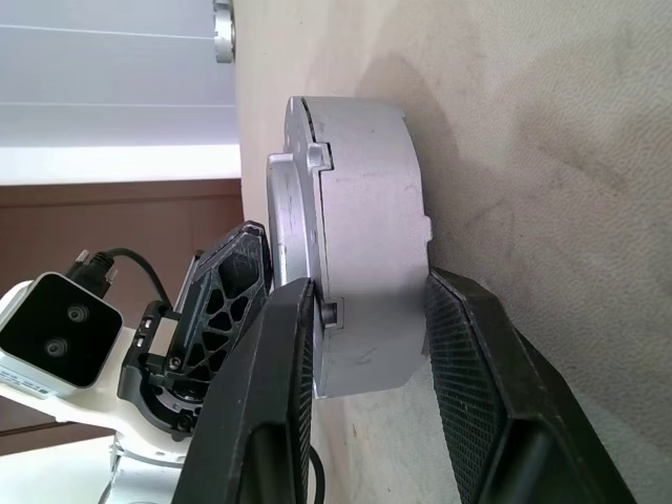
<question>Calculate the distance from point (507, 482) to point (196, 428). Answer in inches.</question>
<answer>1.8</answer>
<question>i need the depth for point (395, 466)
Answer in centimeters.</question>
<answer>14.6</answer>
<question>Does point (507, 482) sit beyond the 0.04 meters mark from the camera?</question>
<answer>Yes</answer>
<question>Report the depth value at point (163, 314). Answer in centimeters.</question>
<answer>18.4</answer>
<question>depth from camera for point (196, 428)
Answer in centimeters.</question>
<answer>6.1</answer>
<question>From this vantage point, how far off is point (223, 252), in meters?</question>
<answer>0.142</answer>
